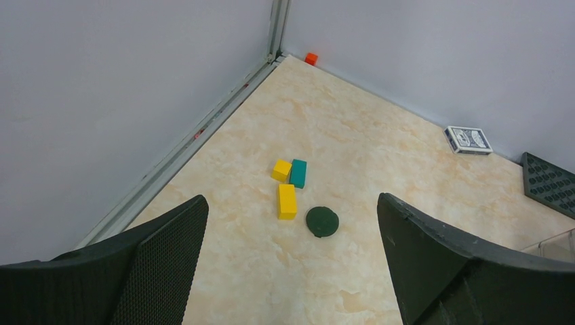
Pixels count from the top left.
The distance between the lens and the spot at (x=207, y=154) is 499 mm.
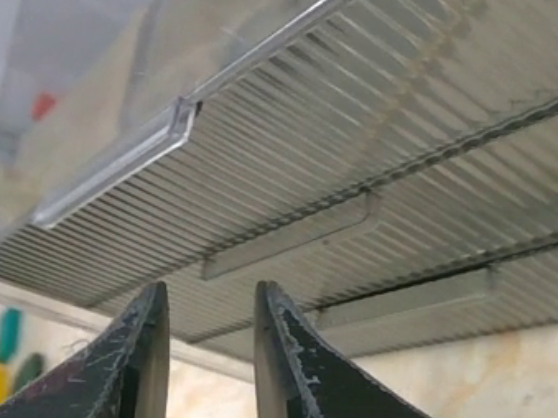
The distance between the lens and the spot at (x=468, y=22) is 122 mm.
